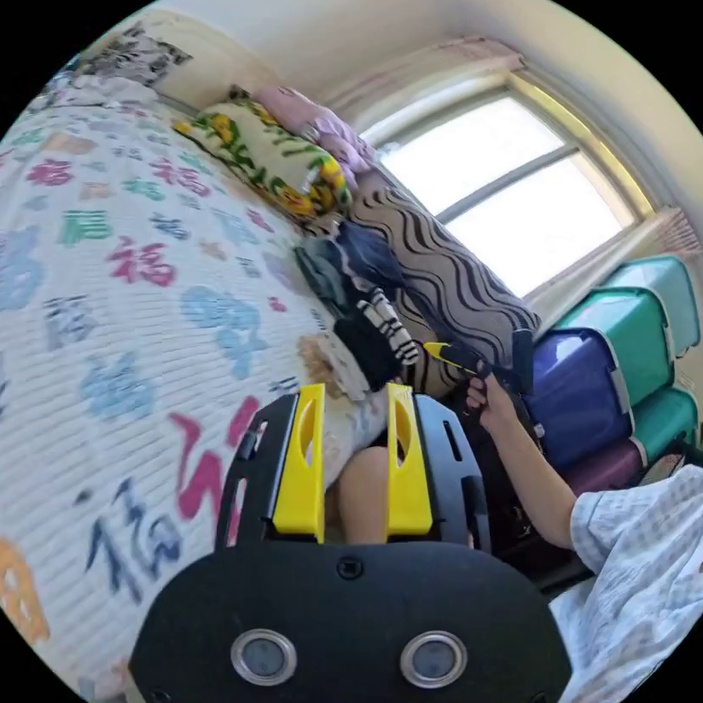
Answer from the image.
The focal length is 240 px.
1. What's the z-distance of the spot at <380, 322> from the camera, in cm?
51.4 centimetres from the camera.
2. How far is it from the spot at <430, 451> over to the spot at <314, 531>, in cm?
Roughly 4.8 centimetres in a straight line.
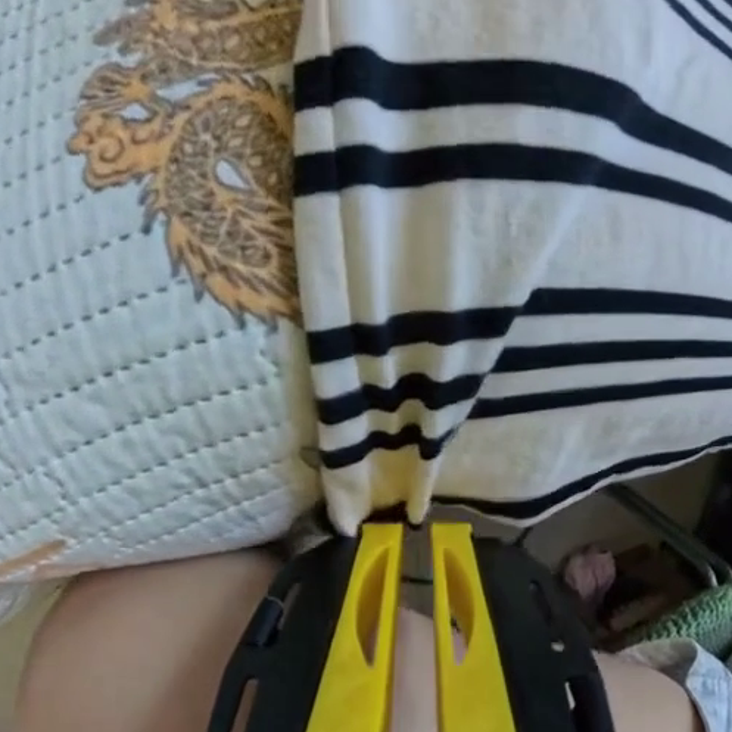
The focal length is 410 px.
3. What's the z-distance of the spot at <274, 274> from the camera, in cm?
8.8 centimetres from the camera.
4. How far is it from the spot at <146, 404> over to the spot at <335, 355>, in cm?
Roughly 4.3 centimetres in a straight line.
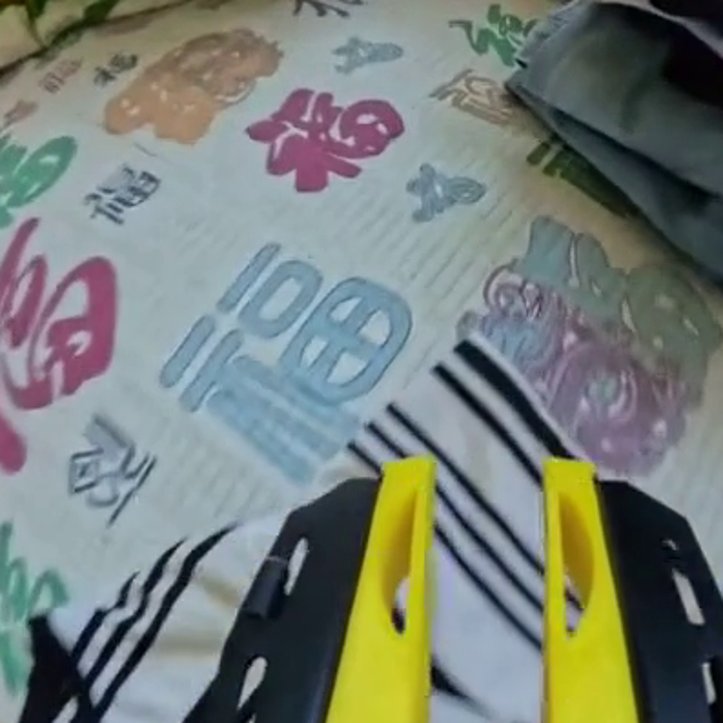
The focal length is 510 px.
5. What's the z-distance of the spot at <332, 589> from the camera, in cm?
8.3 centimetres from the camera.
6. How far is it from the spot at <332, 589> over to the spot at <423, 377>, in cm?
Roughly 23.6 centimetres in a straight line.
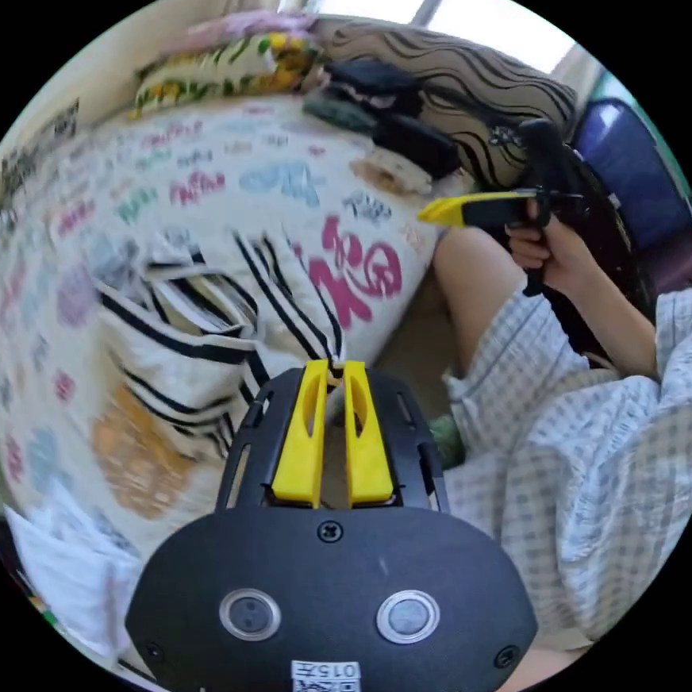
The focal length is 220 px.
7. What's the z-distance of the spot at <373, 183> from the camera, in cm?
39.9 centimetres from the camera.
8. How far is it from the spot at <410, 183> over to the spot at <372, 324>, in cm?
Roughly 36.4 centimetres in a straight line.
